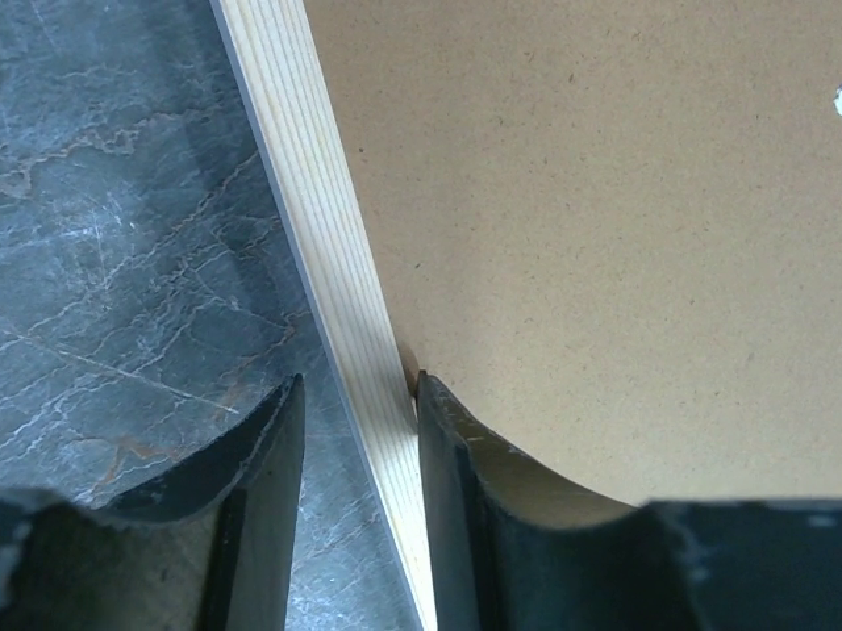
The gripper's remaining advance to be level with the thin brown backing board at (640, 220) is 0.04 m.
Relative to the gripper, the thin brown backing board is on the right.
